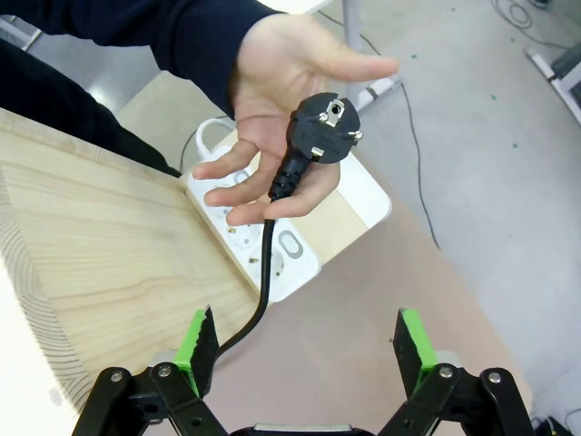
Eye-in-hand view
* **nearest to cam (the surface at column 364, row 405|the surface at column 552, row 332):** the surface at column 364, row 405
* **the surface at column 205, row 151 or the surface at column 136, row 342 in front:** the surface at column 136, row 342
* **the surface at column 136, row 342 to the surface at column 364, row 405 dist:** 35.4cm
* **the surface at column 313, row 391 distance from lens:** 40.8cm
* **closer to viewer the surface at column 177, row 346 vs the surface at column 257, row 285:** the surface at column 177, row 346
* **Distance (the surface at column 552, row 332, the surface at column 205, row 151):** 154.9cm
* **point-to-point distance the surface at column 257, row 285–the surface at column 177, row 346:** 16.4cm
